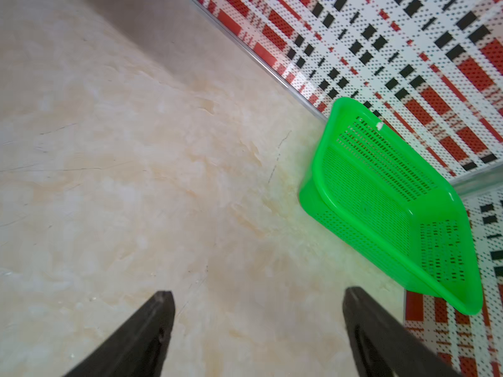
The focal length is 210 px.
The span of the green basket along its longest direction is 369 millimeters.
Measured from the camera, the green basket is 516 millimeters away.
